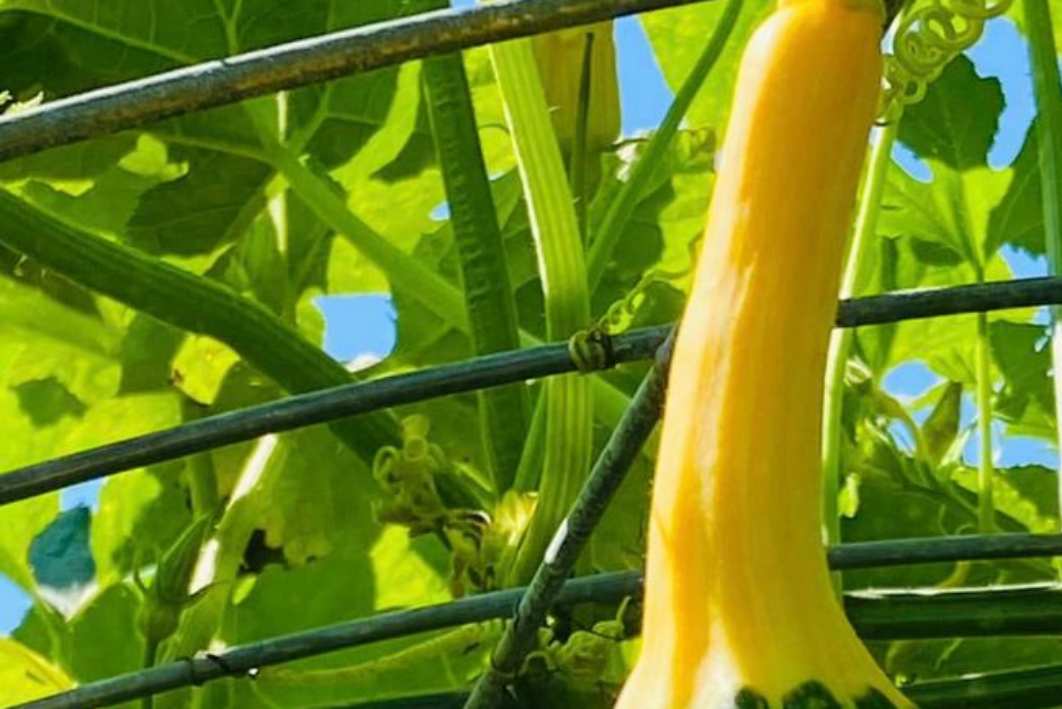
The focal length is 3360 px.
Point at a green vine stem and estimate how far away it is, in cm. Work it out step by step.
Pixel: (843, 336)
Endpoints: (837, 585), (892, 113)
Size in the image = √((892 − 837)² + (585 − 113)²) = 475 px
True size ≈ 20.5 cm
Distance from the camera = focal length × true size ÷ size in the image = 3360 × 20.5 ÷ 475 = 145.0 cm
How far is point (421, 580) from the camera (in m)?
1.772
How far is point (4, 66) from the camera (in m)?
1.511
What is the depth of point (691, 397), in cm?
101.0
